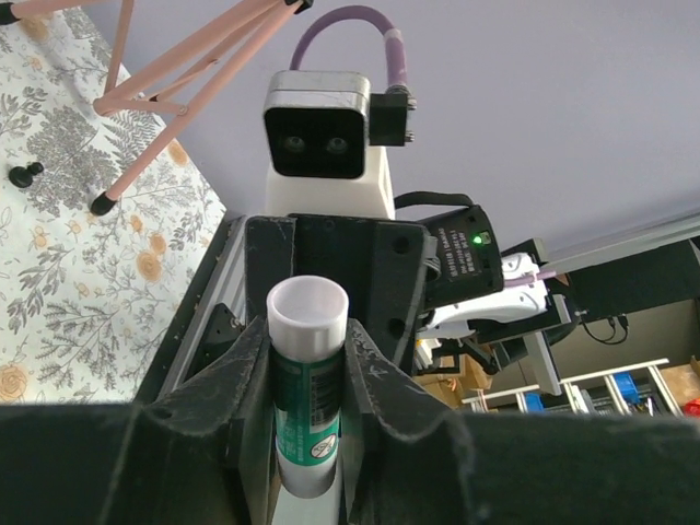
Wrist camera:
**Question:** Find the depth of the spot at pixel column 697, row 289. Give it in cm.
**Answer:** About 88.2 cm.

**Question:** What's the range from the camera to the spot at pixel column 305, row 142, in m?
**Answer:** It's roughly 0.195 m from the lens.

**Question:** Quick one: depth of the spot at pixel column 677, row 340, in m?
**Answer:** That's 4.185 m.

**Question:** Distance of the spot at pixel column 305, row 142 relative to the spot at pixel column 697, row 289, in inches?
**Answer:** My estimate is 37.1 in.

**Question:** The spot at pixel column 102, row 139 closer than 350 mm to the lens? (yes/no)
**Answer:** No

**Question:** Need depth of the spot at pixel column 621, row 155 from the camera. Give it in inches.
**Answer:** The spot at pixel column 621, row 155 sits about 28.8 in away.

